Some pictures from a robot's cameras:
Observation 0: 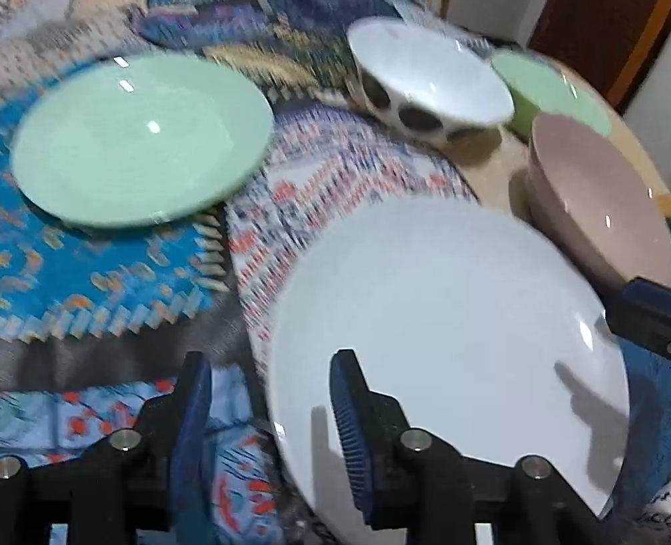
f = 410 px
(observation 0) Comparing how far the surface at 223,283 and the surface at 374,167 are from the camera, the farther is the surface at 374,167.
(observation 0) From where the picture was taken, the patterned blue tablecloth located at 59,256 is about 188 mm away.
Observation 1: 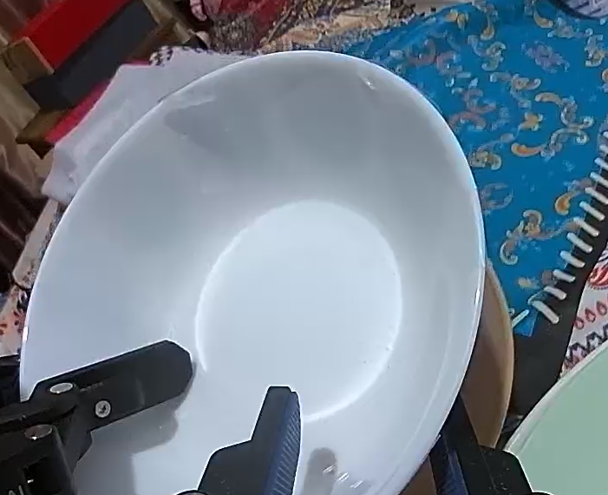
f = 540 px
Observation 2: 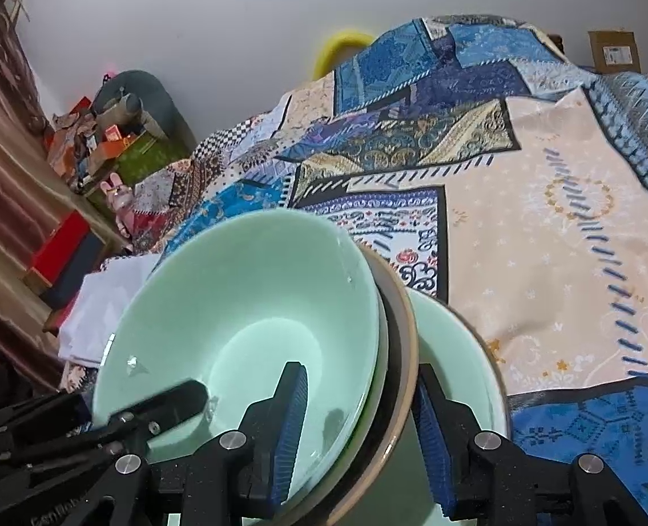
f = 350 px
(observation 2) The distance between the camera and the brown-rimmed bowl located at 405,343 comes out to 106 mm.
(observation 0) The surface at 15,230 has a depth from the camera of 187 mm.
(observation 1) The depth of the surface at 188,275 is 189 mm.
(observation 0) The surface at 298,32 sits 403 mm from the camera.
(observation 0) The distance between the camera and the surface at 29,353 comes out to 156 mm.
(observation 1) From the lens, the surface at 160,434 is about 163 mm away.
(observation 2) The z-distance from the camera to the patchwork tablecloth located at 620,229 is 163 mm.
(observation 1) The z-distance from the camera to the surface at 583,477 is 129 mm.
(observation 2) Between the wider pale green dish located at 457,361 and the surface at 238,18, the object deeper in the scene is the surface at 238,18.
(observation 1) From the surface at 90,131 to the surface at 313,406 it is 722 mm.
